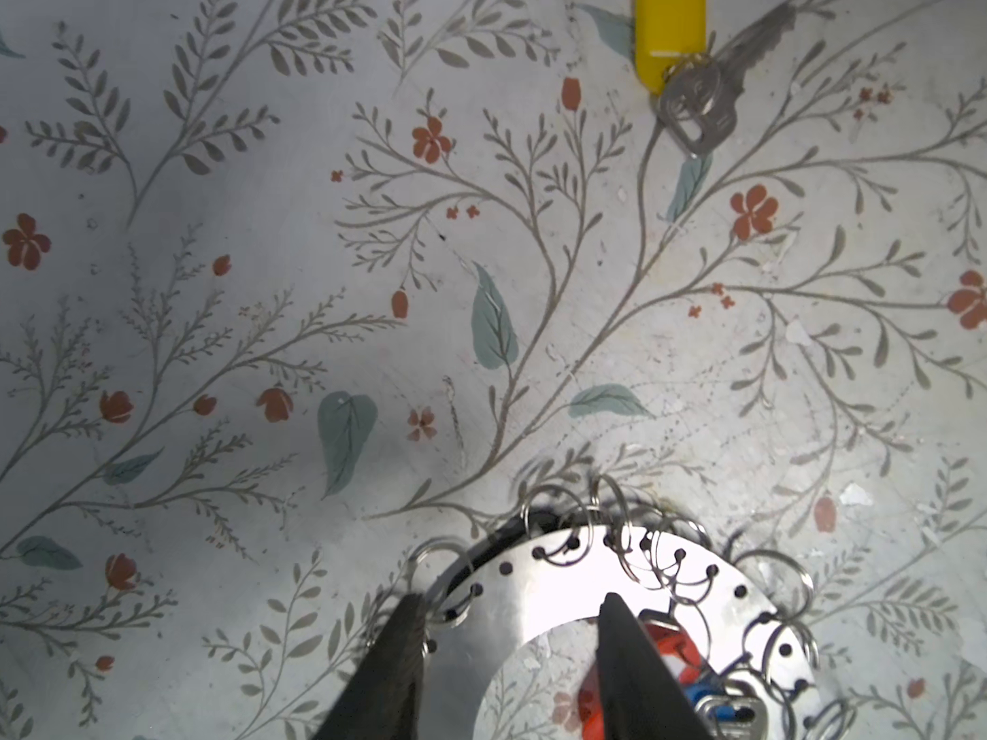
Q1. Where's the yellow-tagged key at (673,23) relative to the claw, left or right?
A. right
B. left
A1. A

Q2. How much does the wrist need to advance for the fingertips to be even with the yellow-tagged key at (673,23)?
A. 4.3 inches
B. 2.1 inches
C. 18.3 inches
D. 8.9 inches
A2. A

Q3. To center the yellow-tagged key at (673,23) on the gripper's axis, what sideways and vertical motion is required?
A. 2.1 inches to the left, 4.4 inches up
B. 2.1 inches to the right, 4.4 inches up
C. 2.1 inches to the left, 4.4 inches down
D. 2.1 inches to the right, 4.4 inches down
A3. B

